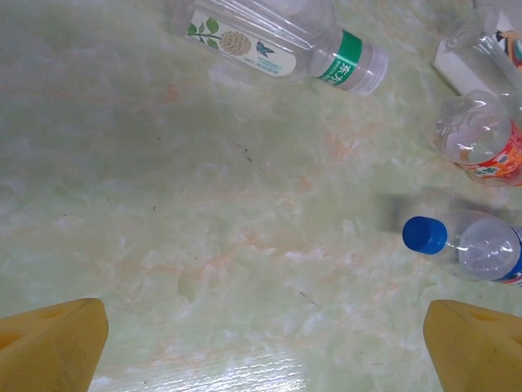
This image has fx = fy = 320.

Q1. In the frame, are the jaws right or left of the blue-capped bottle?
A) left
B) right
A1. A

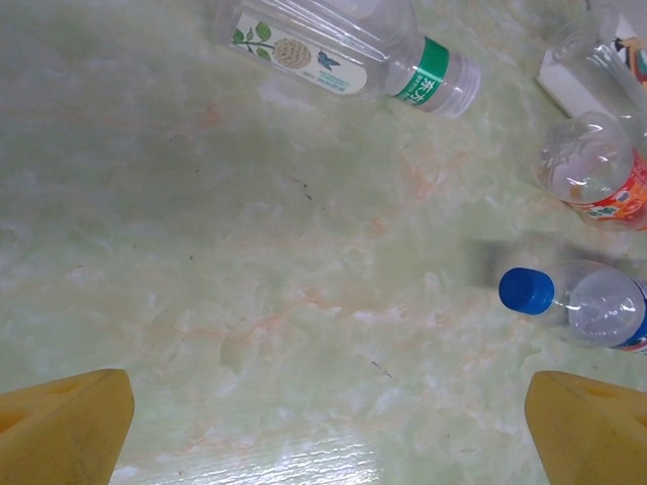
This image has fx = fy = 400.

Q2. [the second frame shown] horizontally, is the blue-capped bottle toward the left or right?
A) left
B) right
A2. B

